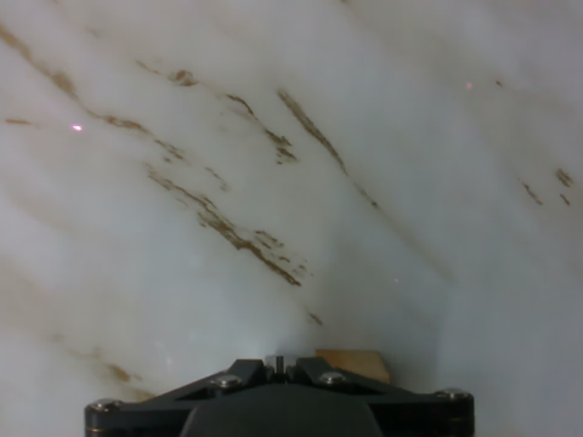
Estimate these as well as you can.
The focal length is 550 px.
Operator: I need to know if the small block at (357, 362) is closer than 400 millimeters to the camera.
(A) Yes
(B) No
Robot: A
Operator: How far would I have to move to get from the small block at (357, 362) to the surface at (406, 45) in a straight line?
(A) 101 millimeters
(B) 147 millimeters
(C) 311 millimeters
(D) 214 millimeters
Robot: B
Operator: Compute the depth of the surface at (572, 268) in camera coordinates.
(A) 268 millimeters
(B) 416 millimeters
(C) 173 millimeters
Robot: A
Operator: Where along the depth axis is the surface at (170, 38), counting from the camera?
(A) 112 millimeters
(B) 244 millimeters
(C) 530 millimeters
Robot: B
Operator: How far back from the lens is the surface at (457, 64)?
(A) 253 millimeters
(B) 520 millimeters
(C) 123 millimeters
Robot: A
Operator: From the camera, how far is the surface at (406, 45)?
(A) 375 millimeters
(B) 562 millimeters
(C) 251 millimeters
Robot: C
